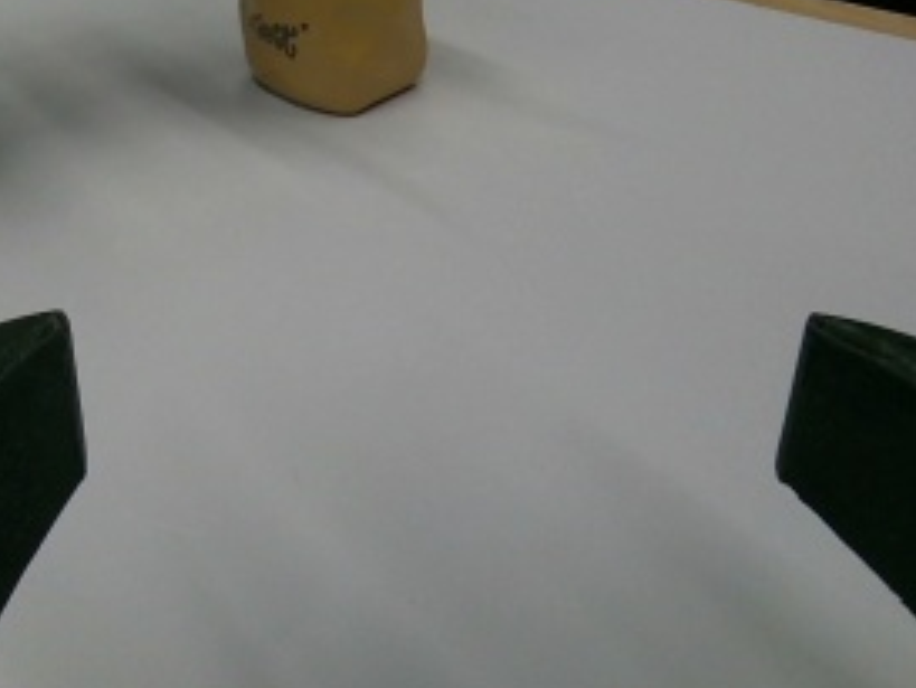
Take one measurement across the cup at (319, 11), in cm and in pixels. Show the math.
Real size: about 7.8 cm
Edge pixels: (239, 11), (421, 11)
Size in pixels = 421 - 239 = 182 px
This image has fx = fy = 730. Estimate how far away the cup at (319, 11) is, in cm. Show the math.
Distance = focal length * real size / size in pixels = 730 * 7.8 / 182 = 31.3 cm
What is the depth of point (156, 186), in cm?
27.6
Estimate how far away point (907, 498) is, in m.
0.075
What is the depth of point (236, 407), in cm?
19.3
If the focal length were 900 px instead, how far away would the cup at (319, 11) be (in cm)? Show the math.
Distance = focal length * real size / size in pixels = 900 * 7.8 / 182 = 38.6 cm
